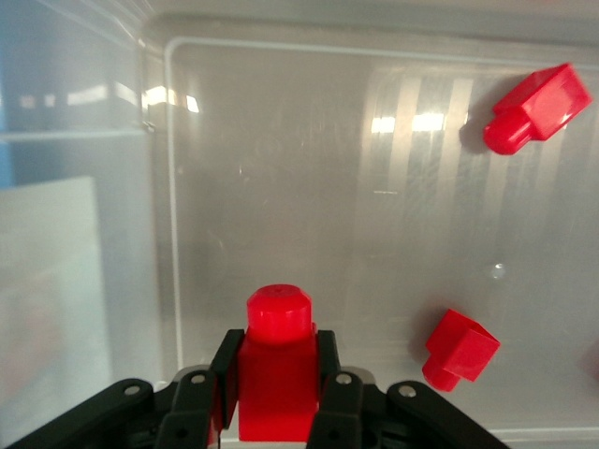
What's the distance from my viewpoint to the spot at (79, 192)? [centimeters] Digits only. 25
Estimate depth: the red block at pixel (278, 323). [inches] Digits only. 6
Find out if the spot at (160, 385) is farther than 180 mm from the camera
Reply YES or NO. YES.
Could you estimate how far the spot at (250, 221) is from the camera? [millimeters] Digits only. 258
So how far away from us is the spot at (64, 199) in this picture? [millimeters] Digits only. 247
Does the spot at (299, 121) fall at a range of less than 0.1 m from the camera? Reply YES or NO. NO.
